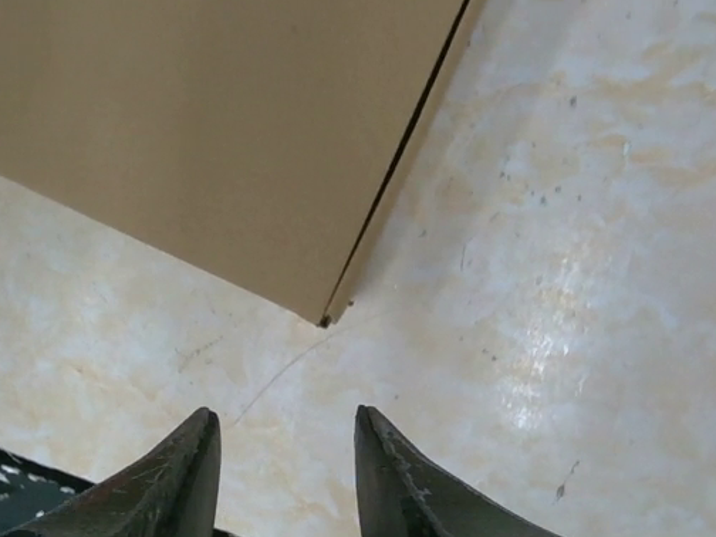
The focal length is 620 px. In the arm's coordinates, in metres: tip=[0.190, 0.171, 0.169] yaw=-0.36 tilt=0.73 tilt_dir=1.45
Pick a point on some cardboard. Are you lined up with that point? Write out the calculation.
Cardboard: pixel (203, 111)
Going straight down, the gripper lands at: (358, 321)
Error right in the image ≈ -0.054 m
Error up in the image ≈ 0.089 m
Image right, in the arm's axes = (cos(yaw), sin(yaw)) = (cos(-0.36), sin(-0.36)) = (0.936, -0.352)
Image up, in the arm's axes = (-sin(yaw), cos(yaw)) = (0.352, 0.936)
Move = error right × image right + error up × image up = -0.054 × (0.936, -0.352) + 0.089 × (0.352, 0.936) = (-0.019, 0.102) m
Goal = tip + move = (0.190, 0.171) + (-0.019, 0.102) = (0.171, 0.273) m
Distance to move = √((-0.019)² + 0.102²) = 0.104 m
Lined up (within 0.02 m)? 0.104 ≥ 0.02, so no
